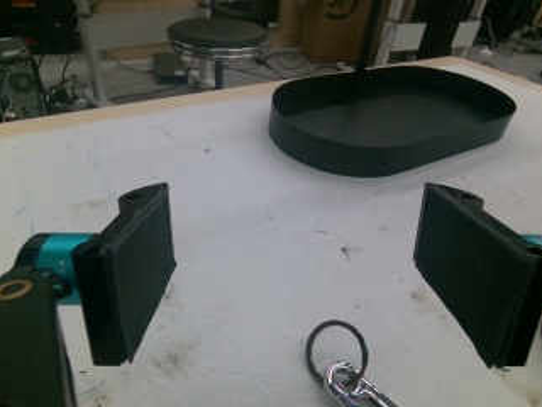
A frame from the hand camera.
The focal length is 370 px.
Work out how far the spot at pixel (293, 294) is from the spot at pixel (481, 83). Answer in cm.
Close to 40.2 centimeters.

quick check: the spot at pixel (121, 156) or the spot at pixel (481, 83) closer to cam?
the spot at pixel (121, 156)

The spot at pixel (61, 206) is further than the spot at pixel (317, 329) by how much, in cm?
5.9 centimeters, approximately.

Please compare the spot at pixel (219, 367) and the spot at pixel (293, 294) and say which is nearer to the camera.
The nearer one is the spot at pixel (219, 367).

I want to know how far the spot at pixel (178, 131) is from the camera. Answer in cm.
Its depth is about 35.4 centimeters.

